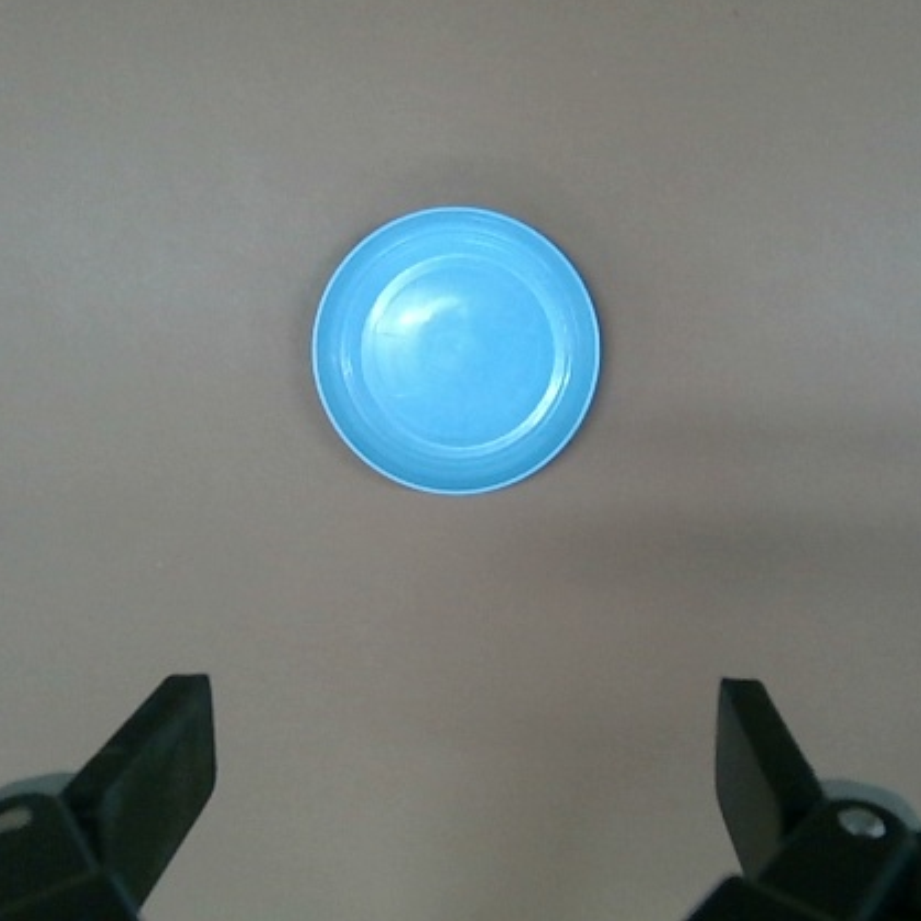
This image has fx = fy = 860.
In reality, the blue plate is 20.1 cm wide.
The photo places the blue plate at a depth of 61.5 cm.
